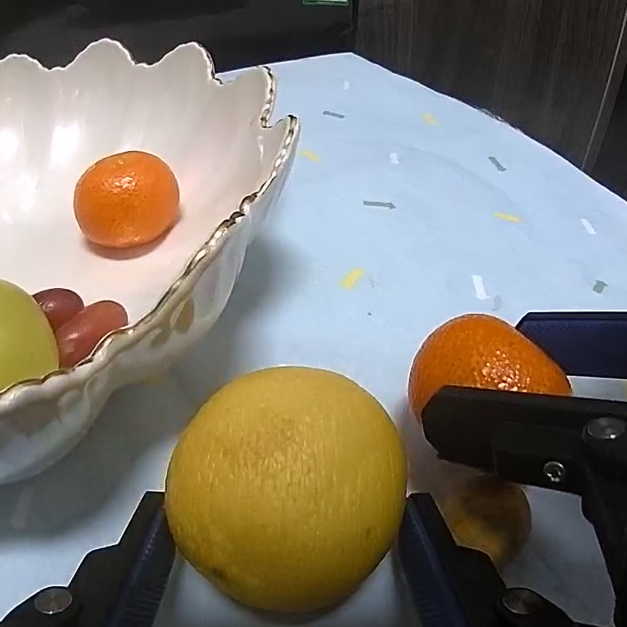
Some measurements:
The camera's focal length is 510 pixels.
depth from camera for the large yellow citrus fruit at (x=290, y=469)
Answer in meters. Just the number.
0.092
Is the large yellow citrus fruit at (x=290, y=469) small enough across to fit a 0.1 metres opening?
yes
